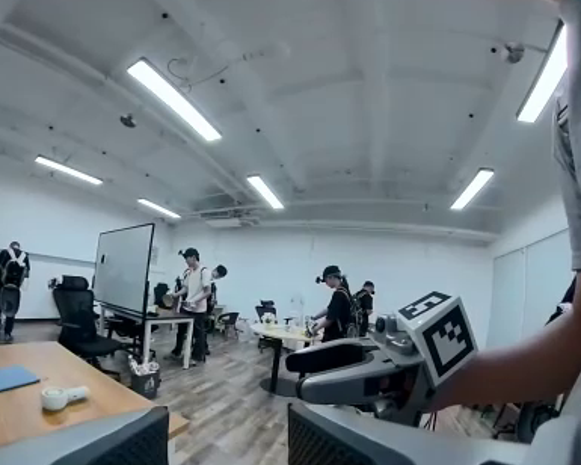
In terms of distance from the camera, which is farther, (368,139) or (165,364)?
(368,139)

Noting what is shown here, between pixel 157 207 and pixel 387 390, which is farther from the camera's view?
pixel 157 207

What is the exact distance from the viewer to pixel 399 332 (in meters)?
0.238

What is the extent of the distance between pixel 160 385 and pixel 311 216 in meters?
4.450

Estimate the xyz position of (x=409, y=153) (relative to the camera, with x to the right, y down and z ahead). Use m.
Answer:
(2.142, -1.458, 4.152)

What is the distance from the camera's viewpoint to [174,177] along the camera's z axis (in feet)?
14.772

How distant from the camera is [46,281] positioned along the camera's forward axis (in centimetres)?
282.8

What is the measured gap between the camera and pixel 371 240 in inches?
201.32

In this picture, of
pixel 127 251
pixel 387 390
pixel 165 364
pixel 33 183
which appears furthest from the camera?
pixel 33 183

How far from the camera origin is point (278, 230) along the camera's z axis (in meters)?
5.546

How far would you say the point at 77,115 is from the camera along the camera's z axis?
2406 millimetres

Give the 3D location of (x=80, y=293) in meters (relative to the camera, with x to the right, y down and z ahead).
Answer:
(-2.282, 0.561, 1.764)

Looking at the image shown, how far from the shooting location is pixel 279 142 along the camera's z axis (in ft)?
13.142

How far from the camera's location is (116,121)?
2.784 m

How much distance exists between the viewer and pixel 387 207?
5142 millimetres

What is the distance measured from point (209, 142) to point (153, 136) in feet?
3.074

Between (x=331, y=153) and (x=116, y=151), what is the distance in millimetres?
3828

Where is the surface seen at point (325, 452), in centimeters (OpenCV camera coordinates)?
(1.7, 7.3, 5.7)

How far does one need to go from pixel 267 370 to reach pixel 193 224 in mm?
4493

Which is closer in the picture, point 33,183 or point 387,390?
point 387,390

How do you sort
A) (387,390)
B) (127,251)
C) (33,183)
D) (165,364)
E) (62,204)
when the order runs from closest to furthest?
(387,390)
(127,251)
(165,364)
(33,183)
(62,204)

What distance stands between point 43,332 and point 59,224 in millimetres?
2317

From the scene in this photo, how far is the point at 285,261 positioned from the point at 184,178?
2.880m
